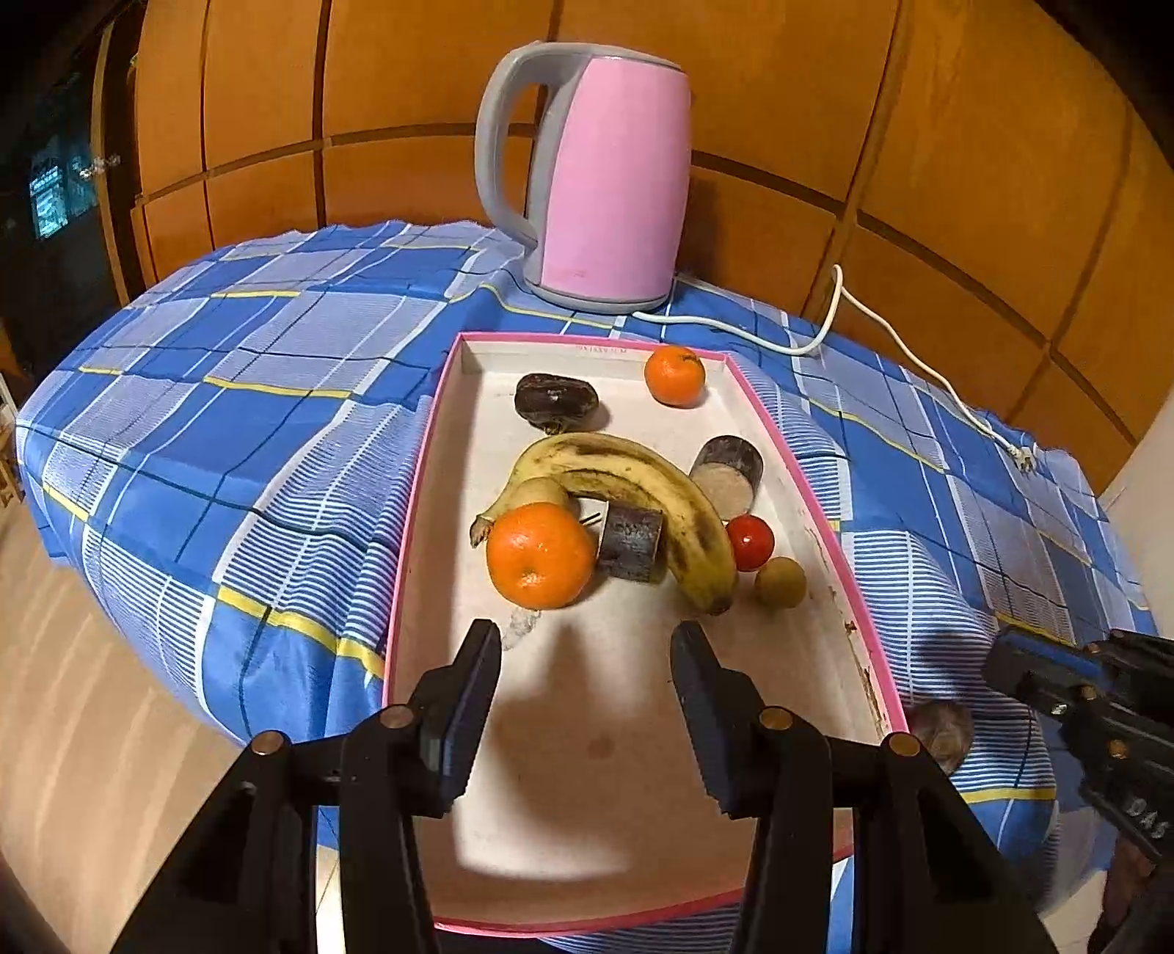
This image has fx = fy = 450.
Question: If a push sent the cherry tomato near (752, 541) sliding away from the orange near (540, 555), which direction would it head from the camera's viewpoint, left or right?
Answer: right

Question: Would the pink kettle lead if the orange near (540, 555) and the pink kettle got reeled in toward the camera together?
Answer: no

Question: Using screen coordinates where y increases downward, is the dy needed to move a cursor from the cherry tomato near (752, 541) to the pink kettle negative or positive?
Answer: negative

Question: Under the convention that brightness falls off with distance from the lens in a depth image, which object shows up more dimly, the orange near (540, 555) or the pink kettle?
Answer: the pink kettle

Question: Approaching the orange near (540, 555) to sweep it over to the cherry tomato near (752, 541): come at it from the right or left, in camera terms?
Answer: left

